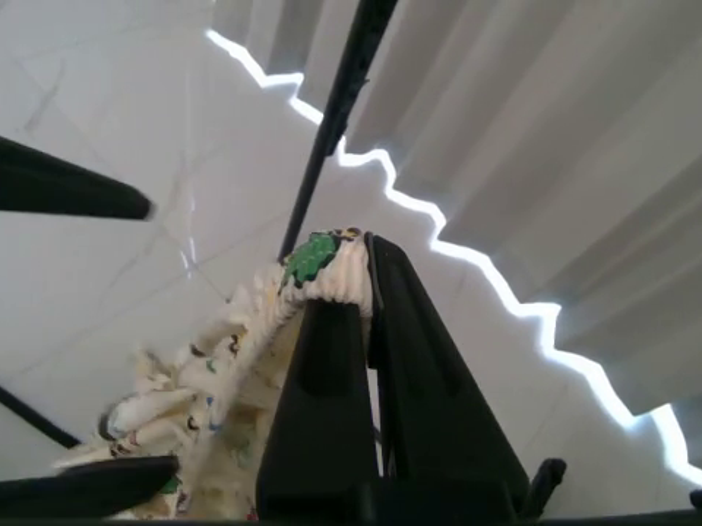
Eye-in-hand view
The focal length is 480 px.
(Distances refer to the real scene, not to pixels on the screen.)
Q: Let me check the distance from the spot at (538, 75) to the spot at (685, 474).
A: 96.4 centimeters
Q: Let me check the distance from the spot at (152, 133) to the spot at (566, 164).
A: 99.4 centimeters
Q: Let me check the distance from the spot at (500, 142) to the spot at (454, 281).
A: 36.6 centimeters
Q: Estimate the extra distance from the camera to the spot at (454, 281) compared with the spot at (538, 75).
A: 28.9 centimeters
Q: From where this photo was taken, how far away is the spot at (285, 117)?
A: 134.8 centimeters
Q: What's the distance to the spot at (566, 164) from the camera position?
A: 100.5 centimeters
